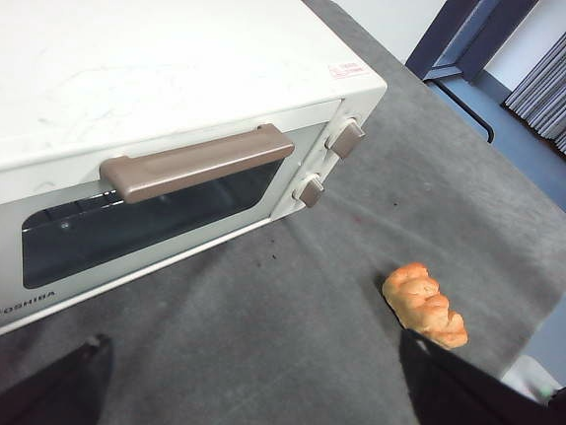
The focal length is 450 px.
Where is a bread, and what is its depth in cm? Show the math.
Position in the image: (422, 310)
Opposite edges: (396, 270), (450, 347)
Size in the image = √((450 − 396)² + (347 − 270)²) = 94 px
Actual size ≈ 9.9 cm
Depth = focal length × actual size / size in the image = 450 × 9.9 / 94 = 47.4 cm
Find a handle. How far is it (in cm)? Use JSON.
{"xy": [155, 175], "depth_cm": 25.1}
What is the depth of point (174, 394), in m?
0.374
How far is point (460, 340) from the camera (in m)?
0.478
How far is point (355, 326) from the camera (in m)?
0.492
